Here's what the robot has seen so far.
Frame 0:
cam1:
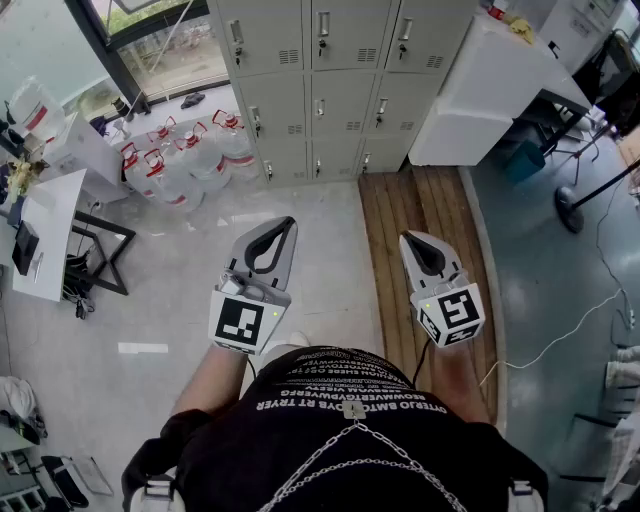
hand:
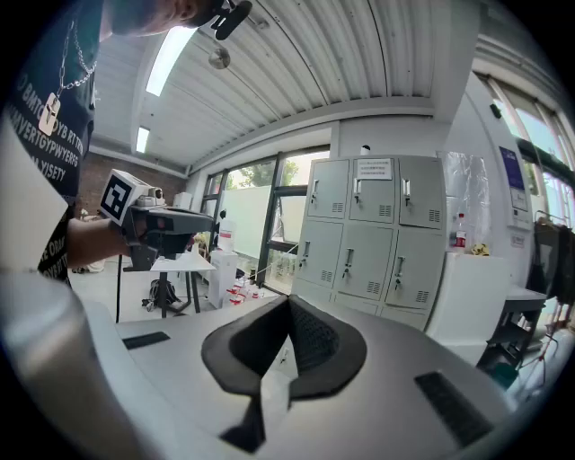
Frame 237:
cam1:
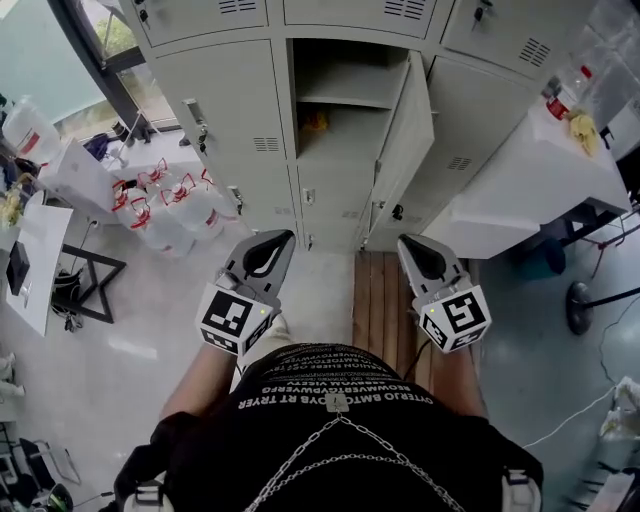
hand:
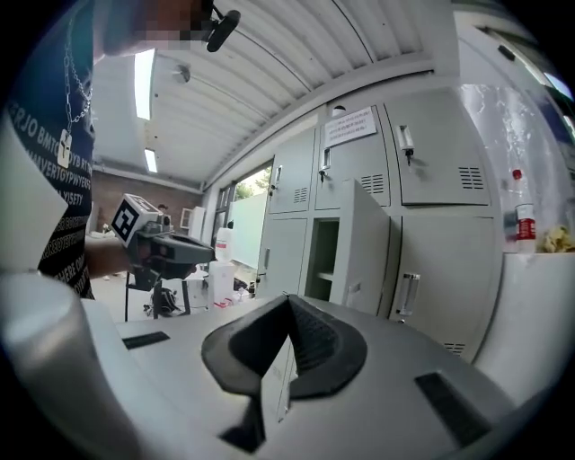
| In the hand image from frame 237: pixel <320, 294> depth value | 0.53 m |
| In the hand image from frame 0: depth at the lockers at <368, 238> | 0.73 m |
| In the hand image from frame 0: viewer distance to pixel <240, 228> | 2.53 m |
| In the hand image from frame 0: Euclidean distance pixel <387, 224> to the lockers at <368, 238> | 0.14 m |
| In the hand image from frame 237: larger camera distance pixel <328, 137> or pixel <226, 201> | pixel <226, 201> |
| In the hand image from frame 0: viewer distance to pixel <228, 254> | 1.79 m |
